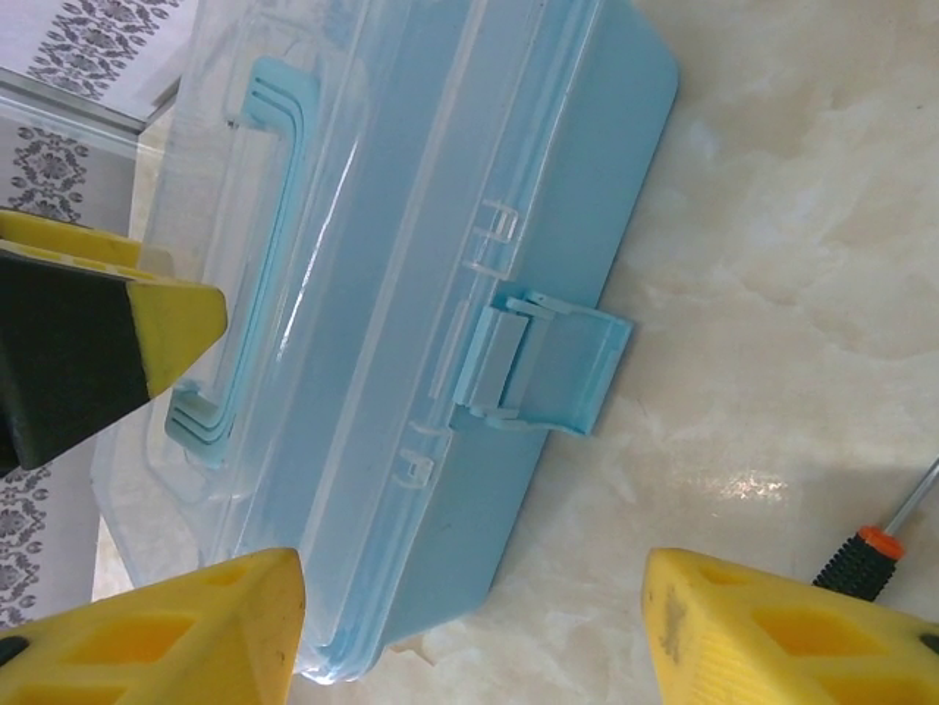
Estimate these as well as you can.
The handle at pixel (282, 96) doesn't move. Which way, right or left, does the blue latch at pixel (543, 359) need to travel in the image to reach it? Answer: left
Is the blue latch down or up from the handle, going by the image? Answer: down
